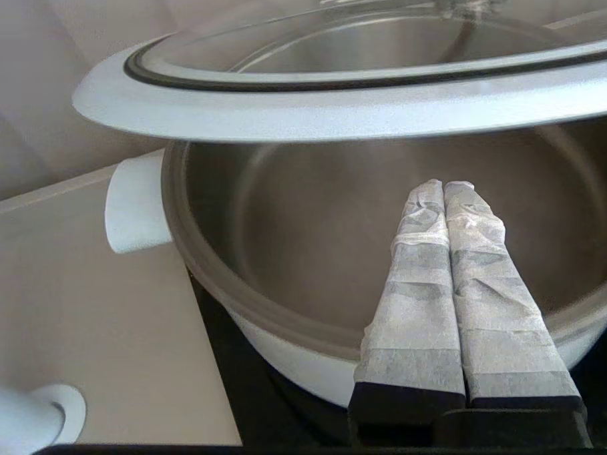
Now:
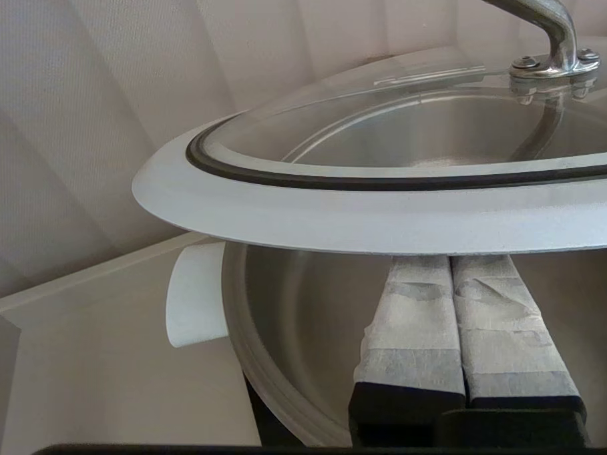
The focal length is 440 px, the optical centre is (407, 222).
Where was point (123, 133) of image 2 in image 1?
[50, 48]
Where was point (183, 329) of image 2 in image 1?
[124, 234]
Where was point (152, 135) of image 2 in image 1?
[84, 51]
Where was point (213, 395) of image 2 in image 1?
[162, 309]
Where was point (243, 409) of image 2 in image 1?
[193, 320]
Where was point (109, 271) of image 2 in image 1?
[48, 195]
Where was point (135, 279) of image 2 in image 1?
[77, 204]
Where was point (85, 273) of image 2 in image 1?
[20, 198]
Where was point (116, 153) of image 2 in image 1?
[44, 70]
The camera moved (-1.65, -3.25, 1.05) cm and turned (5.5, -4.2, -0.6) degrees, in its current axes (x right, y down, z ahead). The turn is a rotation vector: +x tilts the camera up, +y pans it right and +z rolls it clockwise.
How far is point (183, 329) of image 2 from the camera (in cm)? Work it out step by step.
Same point in image 1: (124, 234)
Lens distortion: small
With the camera's turn undone = (124, 234) rotated by (-5.5, 4.2, 0.6) degrees = (166, 272)
Shift in y = 272 - 329 = -57 px
Pixels from centre = 272 - 222 = 50 px
Depth = (focal length * move down - pixels from centre * move ahead) / shift = (440 * (-3.25) - 50 * 1.05) / (-57) = (-1430 - 52.5) / (-57) = -1482.5 / (-57) = 26.0 cm
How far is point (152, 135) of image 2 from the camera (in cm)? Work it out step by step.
Same point in image 1: (84, 51)
Lens distortion: small
With the camera's turn undone = (84, 51) rotated by (-5.5, 4.2, 0.6) degrees = (141, 102)
Shift in y = 102 - 135 = -33 px
Pixels from centre = 102 - 222 = -120 px
Depth = (focal length * move down - pixels from centre * move ahead) / shift = (440 * (-3.25) - (-120) * 1.05) / (-33) = (-1430 - (-126)) / (-33) = -1304 / (-33) = 39.5 cm
